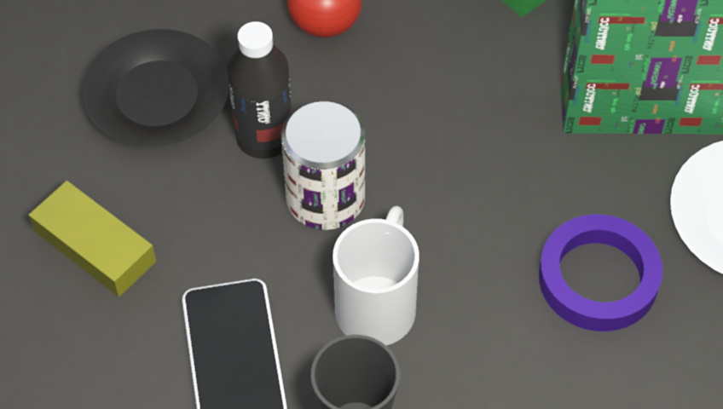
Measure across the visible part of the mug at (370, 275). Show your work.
Actual size ≈ 7.0 cm
Edge pixels: (334, 275), (417, 275)
Apparent size = 417 - 334 = 83 px
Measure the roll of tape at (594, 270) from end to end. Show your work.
Actual size ≈ 10.8 cm
Edge pixels: (542, 253), (657, 292)
Apparent size = √((657 - 542)² + (292 - 253)²) = 121 px
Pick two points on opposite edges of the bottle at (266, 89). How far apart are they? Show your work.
Actual size ≈ 5.4 cm
Edge pixels: (230, 92), (289, 88)
Apparent size = √((289 - 230)² + (92 - 88)²) = 59 px
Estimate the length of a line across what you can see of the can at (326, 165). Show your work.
Actual size ≈ 7.2 cm
Edge pixels: (284, 165), (364, 165)
Apparent size = 364 - 284 = 80 px
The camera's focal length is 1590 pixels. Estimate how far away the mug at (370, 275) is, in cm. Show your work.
Distance from the camera = focal length · actual size / apparent size = 1590 · 7.0 / 83 = 134.1 cm
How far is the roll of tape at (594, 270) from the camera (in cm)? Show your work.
Distance from the camera = focal length · actual size / apparent size = 1590 · 10.8 / 121 = 141.9 cm
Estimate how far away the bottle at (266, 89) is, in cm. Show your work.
Distance from the camera = focal length · actual size / apparent size = 1590 · 5.4 / 59 = 145.5 cm
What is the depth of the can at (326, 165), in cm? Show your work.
Distance from the camera = focal length · actual size / apparent size = 1590 · 7.2 / 80 = 143.1 cm
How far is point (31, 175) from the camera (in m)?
1.514
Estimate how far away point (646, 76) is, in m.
1.461
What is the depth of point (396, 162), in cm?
152.2
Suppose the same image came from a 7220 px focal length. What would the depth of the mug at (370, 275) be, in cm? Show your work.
Distance from the camera = focal length · actual size / apparent size = 7220 · 7.0 / 83 = 608.9 cm
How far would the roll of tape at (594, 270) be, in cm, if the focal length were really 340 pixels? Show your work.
Distance from the camera = focal length · actual size / apparent size = 340 · 10.8 / 121 = 30.3 cm
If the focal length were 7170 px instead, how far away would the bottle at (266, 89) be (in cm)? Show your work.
Distance from the camera = focal length · actual size / apparent size = 7170 · 5.4 / 59 = 656.2 cm
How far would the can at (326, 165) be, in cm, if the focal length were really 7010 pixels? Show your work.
Distance from the camera = focal length · actual size / apparent size = 7010 · 7.2 / 80 = 630.9 cm
